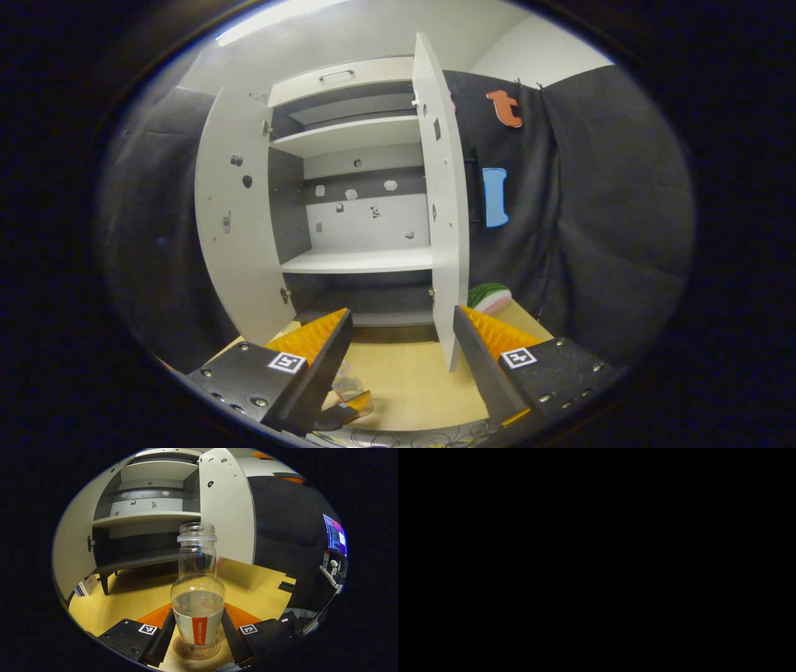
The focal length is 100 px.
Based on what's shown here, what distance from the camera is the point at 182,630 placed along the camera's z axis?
0.325 feet

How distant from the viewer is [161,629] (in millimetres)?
73

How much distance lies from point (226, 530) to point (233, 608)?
276mm

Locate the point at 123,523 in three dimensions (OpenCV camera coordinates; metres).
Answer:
(-0.338, -0.197, 0.325)

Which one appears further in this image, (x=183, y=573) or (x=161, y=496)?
(x=161, y=496)

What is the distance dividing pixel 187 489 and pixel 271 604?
0.817 meters

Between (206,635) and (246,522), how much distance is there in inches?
11.78

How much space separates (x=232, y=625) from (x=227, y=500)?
36.9 centimetres

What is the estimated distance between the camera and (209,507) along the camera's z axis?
34.6cm

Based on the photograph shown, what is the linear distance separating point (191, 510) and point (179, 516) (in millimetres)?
162

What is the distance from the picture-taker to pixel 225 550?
1.096ft

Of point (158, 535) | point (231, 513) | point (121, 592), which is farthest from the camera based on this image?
point (158, 535)

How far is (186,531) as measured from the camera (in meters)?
0.093

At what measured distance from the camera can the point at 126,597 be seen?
12.22 inches

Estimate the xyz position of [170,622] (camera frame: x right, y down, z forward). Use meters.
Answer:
(-0.033, 0.082, 0.095)

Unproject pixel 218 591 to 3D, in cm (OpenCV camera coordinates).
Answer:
(2.1, 3.6, 10.0)

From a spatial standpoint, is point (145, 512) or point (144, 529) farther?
point (144, 529)

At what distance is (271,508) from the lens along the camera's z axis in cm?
44.6

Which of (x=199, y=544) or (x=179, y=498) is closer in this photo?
(x=199, y=544)

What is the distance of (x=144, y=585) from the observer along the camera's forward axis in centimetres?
41.7

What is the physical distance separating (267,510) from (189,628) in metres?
0.807

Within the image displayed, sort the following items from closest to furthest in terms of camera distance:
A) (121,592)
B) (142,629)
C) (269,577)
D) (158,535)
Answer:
(142,629) < (121,592) < (269,577) < (158,535)

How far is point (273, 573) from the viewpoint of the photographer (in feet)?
1.570
